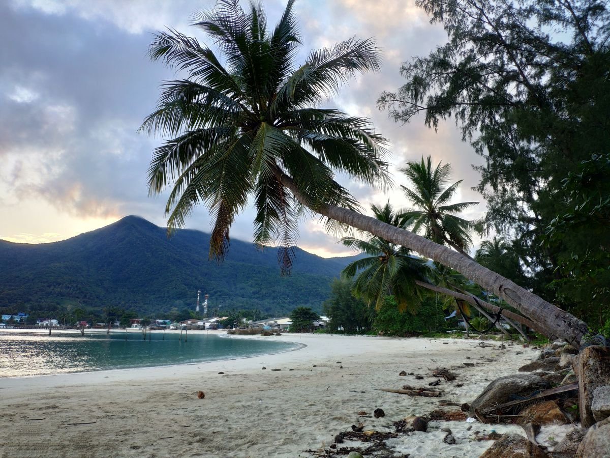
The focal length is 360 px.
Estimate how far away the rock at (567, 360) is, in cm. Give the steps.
Endpoints: (558, 365), (575, 355)
Real size ≈ 38.5 cm
Size in pixels = sqrt((575 - 558)^2 + (365 - 355)^2) = 20 px
Depth = focal length * real size / size in pixels = 360 * 38.5 / 20 = 693.0 cm
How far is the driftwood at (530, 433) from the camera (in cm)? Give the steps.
Endpoints: (531, 422), (531, 442)
Real size ≈ 20.2 cm
Size in pixels = 442 - 422 = 20 px
Depth = focal length * real size / size in pixels = 360 * 20.2 / 20 = 363.6 cm
